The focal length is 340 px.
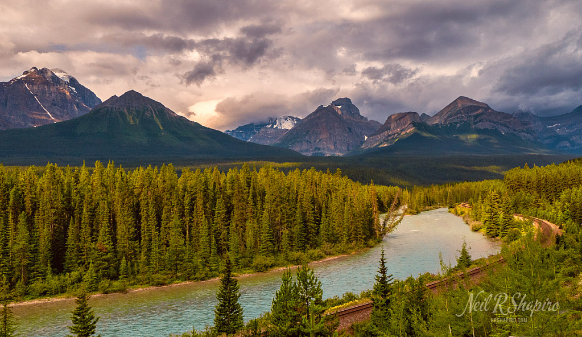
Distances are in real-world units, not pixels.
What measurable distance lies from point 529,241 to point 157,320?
45.3 m

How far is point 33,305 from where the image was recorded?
2258 inches

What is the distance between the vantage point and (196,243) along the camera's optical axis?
7862 cm

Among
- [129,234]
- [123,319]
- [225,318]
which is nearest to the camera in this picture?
[225,318]

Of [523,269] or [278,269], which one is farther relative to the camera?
[278,269]

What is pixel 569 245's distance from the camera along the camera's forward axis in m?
48.2

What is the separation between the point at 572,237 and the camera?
167 feet

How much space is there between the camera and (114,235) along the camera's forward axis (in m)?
75.6

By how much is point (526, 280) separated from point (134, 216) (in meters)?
77.1

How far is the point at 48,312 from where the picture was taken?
5359 cm

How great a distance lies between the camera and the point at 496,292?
23594mm

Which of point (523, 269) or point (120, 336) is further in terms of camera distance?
point (120, 336)

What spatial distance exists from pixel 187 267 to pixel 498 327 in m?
61.9

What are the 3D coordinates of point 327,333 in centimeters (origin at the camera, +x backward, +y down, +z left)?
(-2194, 1058, -238)

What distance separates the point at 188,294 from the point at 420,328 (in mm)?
48531

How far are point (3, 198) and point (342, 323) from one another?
74.2 metres

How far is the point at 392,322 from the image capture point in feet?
76.6

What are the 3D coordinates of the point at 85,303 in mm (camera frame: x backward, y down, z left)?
(-29953, 11804, 18067)

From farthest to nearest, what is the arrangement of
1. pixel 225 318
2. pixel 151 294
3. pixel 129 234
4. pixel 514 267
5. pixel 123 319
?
1. pixel 129 234
2. pixel 151 294
3. pixel 123 319
4. pixel 225 318
5. pixel 514 267

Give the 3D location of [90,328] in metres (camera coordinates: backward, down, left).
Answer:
(-29.67, 13.92, 17.45)

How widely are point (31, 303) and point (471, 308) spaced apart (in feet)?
226

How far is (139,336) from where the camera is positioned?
42.2 meters

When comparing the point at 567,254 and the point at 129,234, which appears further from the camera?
the point at 129,234
